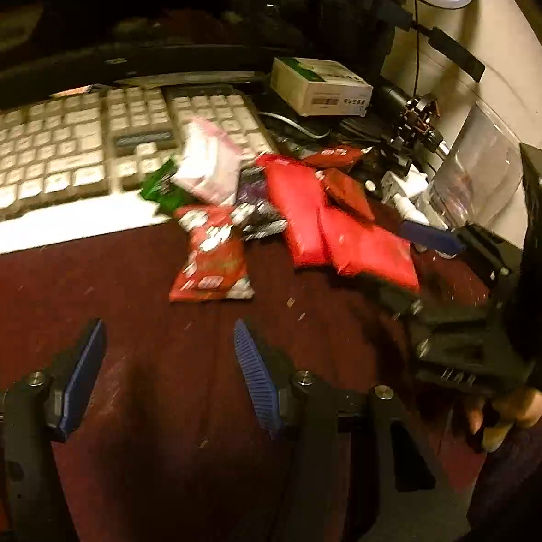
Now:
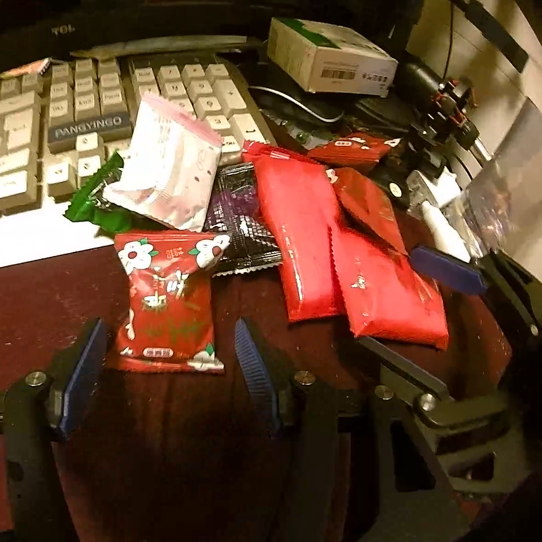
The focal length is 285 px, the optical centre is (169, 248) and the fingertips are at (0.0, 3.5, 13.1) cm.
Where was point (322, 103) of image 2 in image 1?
[313, 124]
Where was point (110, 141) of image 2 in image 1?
[162, 150]
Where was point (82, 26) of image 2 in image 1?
[129, 59]
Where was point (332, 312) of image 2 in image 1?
[324, 261]
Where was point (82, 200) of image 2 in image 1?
[151, 186]
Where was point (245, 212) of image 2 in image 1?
[260, 197]
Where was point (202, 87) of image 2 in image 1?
[225, 113]
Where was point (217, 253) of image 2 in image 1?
[245, 217]
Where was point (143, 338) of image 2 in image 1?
[200, 273]
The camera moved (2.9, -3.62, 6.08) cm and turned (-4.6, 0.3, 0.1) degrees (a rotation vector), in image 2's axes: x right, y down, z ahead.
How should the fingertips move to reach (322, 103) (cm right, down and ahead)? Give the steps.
Match in image 1: (313, 124)
Lens distortion: too large to triangulate
Estimated depth ≈ 18.9 cm
Right of the camera ≈ 12.7 cm
Down from the camera ≈ -12.0 cm
From the fingertips = (right, down, depth) − fingertips = (12.7, -12.0, 18.9) − (0.0, 3.5, 13.1) = (12.7, -15.5, 5.8) cm
If I closed now, would that point be between the fingertips? no
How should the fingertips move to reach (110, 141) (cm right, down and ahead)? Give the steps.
Match in image 1: (162, 150)
Lens distortion: small
With the camera's turn undone = (162, 150) rotated by (4.6, -0.3, -0.1) degrees = (160, 124)
Disparity in x = 160 − 110 = 50 px
Pixels from centre = 160 − 169 = -9 px
Depth = (focal length × move right − pixels from centre × move ahead) ÷ disparity = (285 × 2.9 − (-9) × 6.08) ÷ 50 = (826.5 − (-54.72)) ÷ 50 = 881.22 ÷ 50 = 17.6 cm
Right of the camera ≈ -3.9 cm
Down from the camera ≈ -7.0 cm
From the fingertips = (right, down, depth) − fingertips = (-3.9, -7.0, 17.6) − (0.0, 3.5, 13.1) = (-3.9, -10.5, 4.5) cm
If I closed now, would that point be between the fingertips? no
